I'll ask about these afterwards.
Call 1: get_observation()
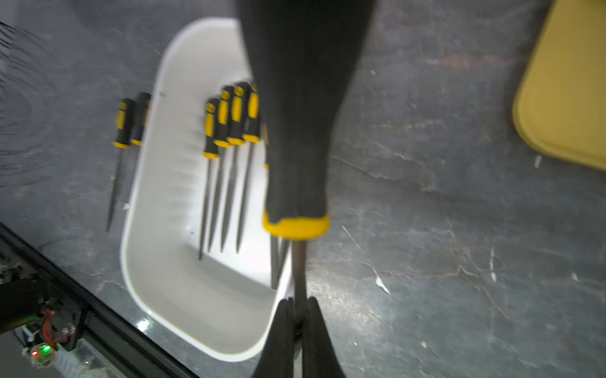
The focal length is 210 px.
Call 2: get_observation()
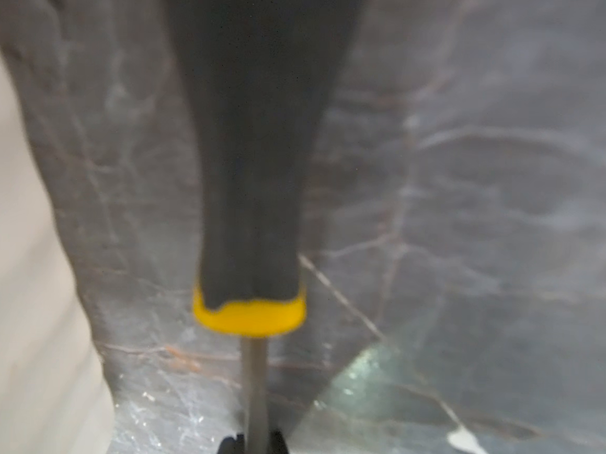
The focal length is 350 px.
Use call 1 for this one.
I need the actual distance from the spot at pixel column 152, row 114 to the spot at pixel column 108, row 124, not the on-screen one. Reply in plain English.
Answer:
Between the spot at pixel column 152, row 114 and the spot at pixel column 108, row 124, the distance is 18.1 cm.
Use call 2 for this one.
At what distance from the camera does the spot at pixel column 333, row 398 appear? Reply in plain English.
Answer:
The camera is separated from the spot at pixel column 333, row 398 by 7.5 cm.
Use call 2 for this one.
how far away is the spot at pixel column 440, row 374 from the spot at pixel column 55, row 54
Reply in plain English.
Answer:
A straight line from the spot at pixel column 55, row 54 to the spot at pixel column 440, row 374 would be 7.3 cm long.
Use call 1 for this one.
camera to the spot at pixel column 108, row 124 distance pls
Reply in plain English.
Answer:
The depth of the spot at pixel column 108, row 124 is 30.4 cm.
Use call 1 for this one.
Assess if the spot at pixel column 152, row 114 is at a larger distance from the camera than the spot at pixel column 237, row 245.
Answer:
nope
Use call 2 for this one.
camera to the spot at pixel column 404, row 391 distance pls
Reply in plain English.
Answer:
The distance between the lens and the spot at pixel column 404, row 391 is 6.8 cm.
